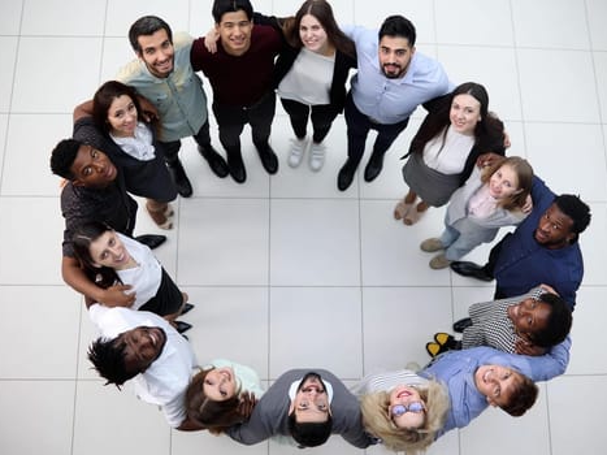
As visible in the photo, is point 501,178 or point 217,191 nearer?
point 501,178

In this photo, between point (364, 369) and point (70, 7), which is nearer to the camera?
point (364, 369)

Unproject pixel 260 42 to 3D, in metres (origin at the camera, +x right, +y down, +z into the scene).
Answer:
(-0.20, -0.87, 2.43)

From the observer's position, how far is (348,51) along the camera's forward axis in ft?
8.06

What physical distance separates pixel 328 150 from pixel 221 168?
2.46 feet

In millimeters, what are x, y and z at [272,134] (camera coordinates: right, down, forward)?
(-217, -656, 3657)

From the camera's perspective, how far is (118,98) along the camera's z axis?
227 cm

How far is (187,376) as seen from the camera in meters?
2.26

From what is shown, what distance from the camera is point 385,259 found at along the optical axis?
3404 millimetres

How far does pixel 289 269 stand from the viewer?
11.1 ft

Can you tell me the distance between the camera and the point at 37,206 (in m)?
3.48

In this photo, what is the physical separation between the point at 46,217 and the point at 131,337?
5.80ft

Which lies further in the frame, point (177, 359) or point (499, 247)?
point (499, 247)

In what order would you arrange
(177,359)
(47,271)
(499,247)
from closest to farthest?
(177,359)
(499,247)
(47,271)

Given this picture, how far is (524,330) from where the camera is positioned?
2.19 m

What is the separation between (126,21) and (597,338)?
3.96 metres

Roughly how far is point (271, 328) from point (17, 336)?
154 centimetres

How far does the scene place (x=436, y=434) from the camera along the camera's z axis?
7.18ft

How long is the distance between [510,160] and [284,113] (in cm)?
184

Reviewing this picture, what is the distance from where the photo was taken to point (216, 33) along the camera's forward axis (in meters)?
2.38

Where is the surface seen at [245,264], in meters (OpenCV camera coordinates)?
(-0.38, 0.24, 3.38)

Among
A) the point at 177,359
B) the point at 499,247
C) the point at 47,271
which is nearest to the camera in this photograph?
the point at 177,359

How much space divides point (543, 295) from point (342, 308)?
1.39 meters
